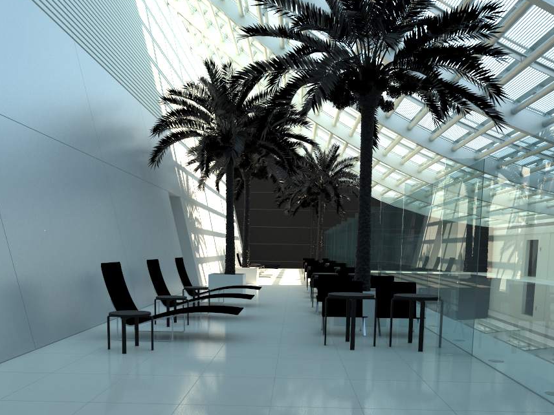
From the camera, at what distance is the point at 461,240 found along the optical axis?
7.62 metres

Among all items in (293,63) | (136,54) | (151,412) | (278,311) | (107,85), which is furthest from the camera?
(136,54)

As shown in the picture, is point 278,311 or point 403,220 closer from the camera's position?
point 403,220

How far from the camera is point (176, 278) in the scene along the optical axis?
1702 cm

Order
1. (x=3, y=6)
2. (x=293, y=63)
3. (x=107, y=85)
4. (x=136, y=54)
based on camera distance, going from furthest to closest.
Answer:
1. (x=136, y=54)
2. (x=107, y=85)
3. (x=293, y=63)
4. (x=3, y=6)

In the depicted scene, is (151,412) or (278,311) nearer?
(151,412)

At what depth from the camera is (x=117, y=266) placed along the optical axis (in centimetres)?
909

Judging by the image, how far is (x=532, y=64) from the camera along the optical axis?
13.8 metres

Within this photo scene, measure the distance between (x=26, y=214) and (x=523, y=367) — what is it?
6.91m

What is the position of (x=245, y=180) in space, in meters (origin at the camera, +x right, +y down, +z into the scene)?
(-1.22, -1.00, 22.80)

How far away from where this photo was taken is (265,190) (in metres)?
41.7

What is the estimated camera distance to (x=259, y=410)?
4.71 m

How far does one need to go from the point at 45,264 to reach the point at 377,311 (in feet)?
17.8

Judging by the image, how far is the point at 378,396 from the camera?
206 inches

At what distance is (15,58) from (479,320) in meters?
8.03

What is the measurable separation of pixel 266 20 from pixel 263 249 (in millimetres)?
20913

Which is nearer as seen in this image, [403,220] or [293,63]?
[403,220]

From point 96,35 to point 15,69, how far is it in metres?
5.81

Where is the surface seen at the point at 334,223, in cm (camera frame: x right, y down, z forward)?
(419, 116, 4140)

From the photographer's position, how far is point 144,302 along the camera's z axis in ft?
42.9

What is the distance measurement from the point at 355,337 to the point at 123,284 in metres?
3.86

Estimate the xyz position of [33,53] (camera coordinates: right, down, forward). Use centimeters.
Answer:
(-410, -252, 1032)

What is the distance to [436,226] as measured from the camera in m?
10.0
